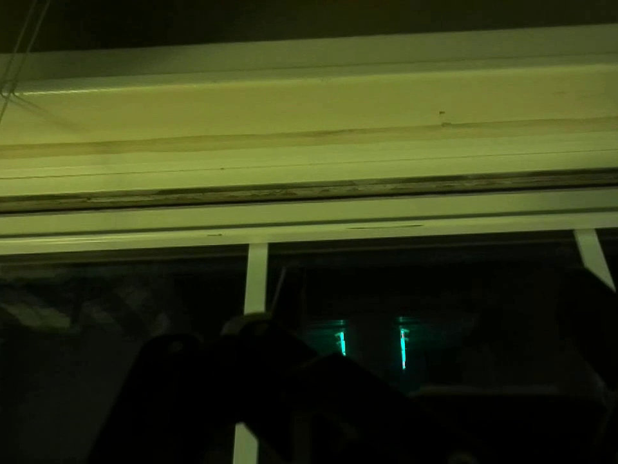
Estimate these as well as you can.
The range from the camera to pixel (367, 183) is 0.39 metres.
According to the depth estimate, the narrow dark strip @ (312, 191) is 0.40 metres from the camera.
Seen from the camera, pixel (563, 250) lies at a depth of 0.38 metres.
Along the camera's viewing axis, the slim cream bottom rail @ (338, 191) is 0.40 metres out.
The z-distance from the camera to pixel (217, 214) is 0.40 metres.
